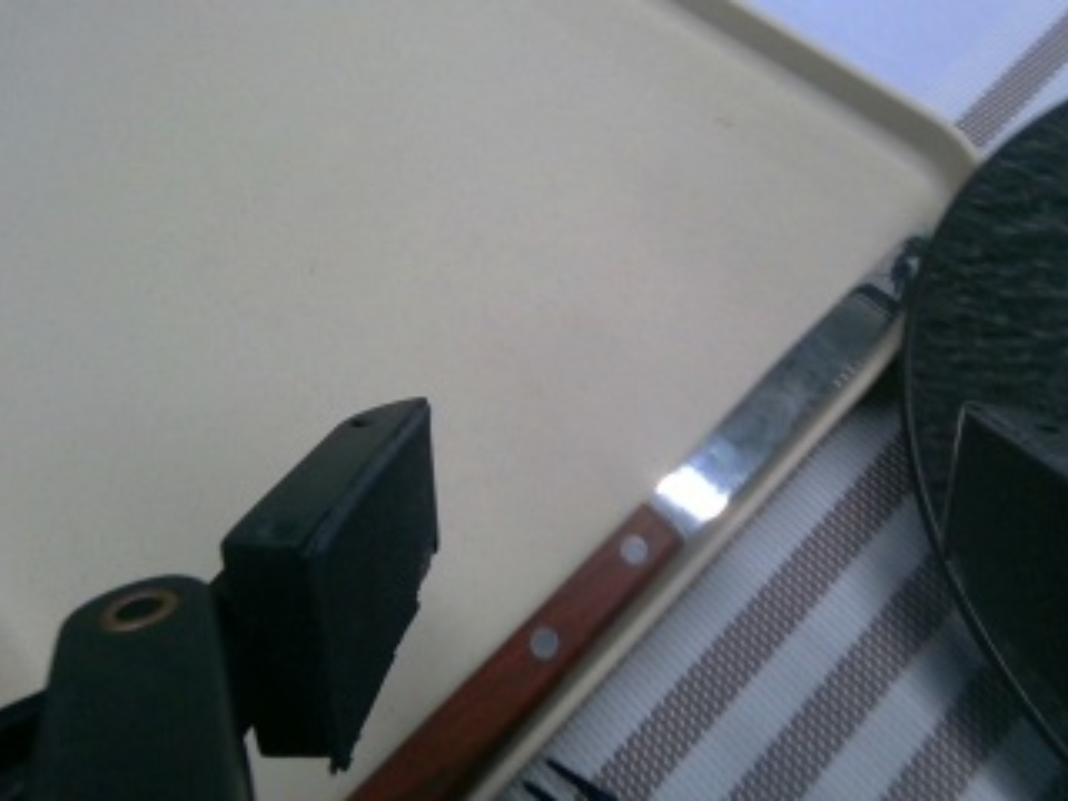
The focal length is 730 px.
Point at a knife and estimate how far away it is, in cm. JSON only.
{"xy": [839, 358], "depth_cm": 18.1}
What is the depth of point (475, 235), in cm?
20.9
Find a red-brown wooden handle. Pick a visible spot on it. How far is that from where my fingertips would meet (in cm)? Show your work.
Where the fingertips would meet: pixel (680, 442), depth: about 11.2 cm
Red-brown wooden handle: pixel (438, 759), depth: about 15.2 cm
Ahead = object depth - fingertip depth = 15.2 - 11.2 = 4.0 cm
Right of the fingertips: about -4.7 cm
Down from the fingertips: about 6.9 cm
Total distance = sqrt(ahead^2 + right^2 + down^2) = sqrt(4.0^2 + (-4.7)^2 + 6.9^2) = 9.3 cm
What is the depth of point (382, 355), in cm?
19.6
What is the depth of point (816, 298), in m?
0.193
